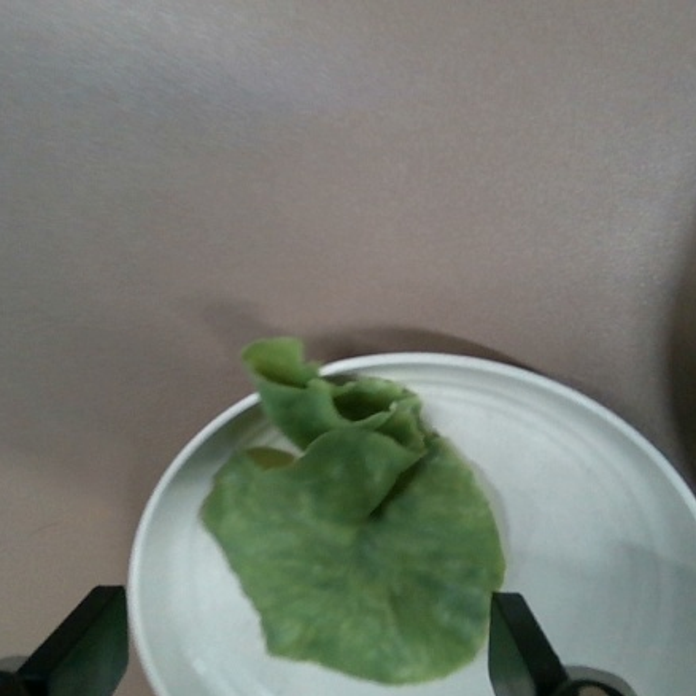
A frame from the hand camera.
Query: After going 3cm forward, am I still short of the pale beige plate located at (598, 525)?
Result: yes
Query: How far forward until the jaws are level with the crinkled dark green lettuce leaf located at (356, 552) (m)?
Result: 0.048m
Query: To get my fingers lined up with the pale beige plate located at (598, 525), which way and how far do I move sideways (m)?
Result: 0.095m to the right
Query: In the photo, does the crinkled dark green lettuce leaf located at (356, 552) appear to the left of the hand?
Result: no
